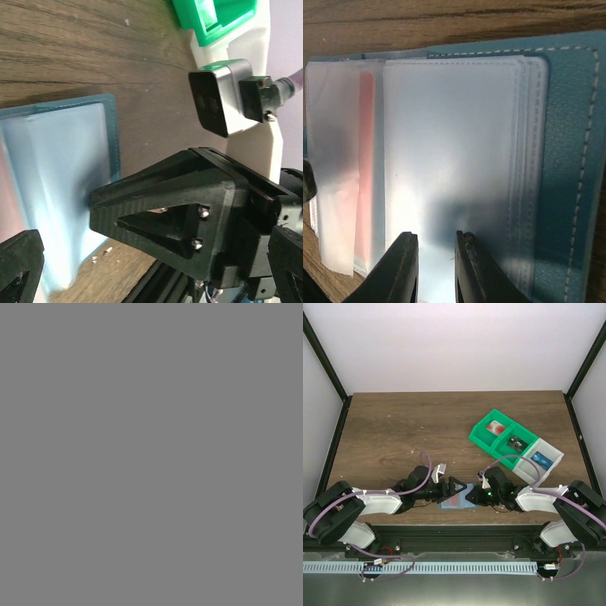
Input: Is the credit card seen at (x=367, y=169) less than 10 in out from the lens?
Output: yep
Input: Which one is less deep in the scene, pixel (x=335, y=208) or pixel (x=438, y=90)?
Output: pixel (x=438, y=90)
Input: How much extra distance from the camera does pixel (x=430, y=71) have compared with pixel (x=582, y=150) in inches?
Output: 0.9 in
